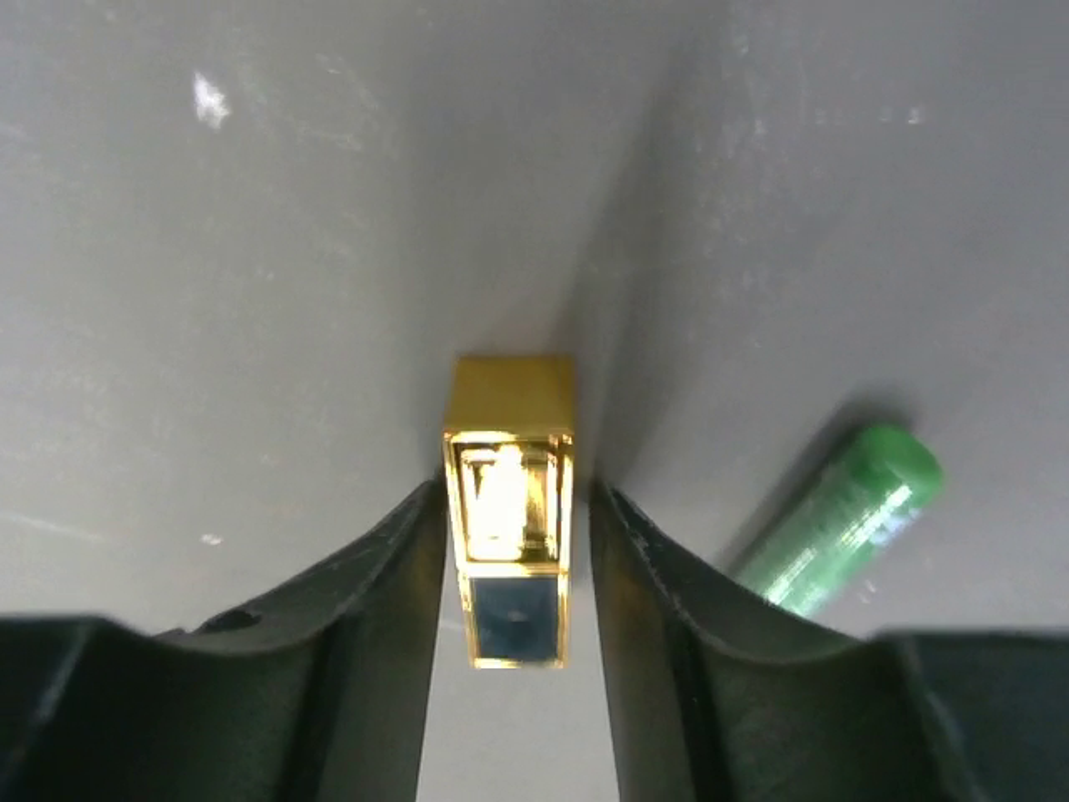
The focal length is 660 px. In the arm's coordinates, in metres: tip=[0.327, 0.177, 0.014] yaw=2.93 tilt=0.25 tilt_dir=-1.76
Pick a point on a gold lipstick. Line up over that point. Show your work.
Gold lipstick: at (508, 518)
Going straight down, the gripper lands at: (518, 495)
Offset right in the image ~ -0.002 m
Offset up in the image ~ 0.012 m, ignoring height (the point only appears below the landing spot because of the viewpoint)
Image right, in the arm's axes = (cos(yaw), sin(yaw)) = (cos(2.93), sin(2.93)) = (-0.978, 0.210)
Image up, in the arm's axes = (-sin(yaw), cos(yaw)) = (-0.210, -0.978)
Move = offset right * image right + offset up * image up = -0.002 * (-0.978, 0.210) + 0.012 * (-0.210, -0.978) = (-0.001, -0.012) m
New position = tip + move = (0.327, 0.177) + (-0.001, -0.012) = (0.326, 0.165) m
Length of the move = sqrt((-0.001)**2 + (-0.012)**2) = 0.012 m
Already lined up (within 0.02 m)? 0.012 < 0.02, so yes
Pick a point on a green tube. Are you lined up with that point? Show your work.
Green tube: at (841, 515)
Going straight down, the gripper lands at: (518, 495)
Offset right in the image ~ 0.067 m
Offset up in the image ~ 0.007 m, ignoring height (the point only appears below the landing spot because of the viewpoint)
Image right, in the arm's axes = (cos(yaw), sin(yaw)) = (cos(2.93), sin(2.93)) = (-0.978, 0.210)
Image up, in the arm's axes = (-sin(yaw), cos(yaw)) = (-0.210, -0.978)
Move = offset right * image right + offset up * image up = 0.067 * (-0.978, 0.210) + 0.007 * (-0.210, -0.978) = (-0.067, 0.007) m
New position = tip + move = (0.327, 0.177) + (-0.067, 0.007) = (0.260, 0.184) m
Length of the move = sqrt((-0.067)**2 + 0.007**2) = 0.067 m
Lined up (within 0.02 m)? 0.067 >= 0.02, so no
